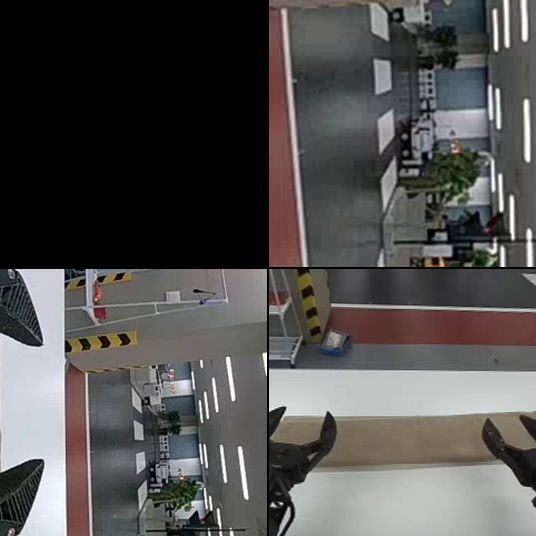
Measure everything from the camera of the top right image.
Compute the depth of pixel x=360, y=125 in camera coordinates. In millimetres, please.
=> about 5517 mm
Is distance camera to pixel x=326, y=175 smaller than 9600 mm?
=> yes
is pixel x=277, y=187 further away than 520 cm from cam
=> no
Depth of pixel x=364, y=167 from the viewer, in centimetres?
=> about 568.2 cm
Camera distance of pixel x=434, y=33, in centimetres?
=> about 1049.7 cm
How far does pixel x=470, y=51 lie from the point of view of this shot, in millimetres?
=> about 10449 mm
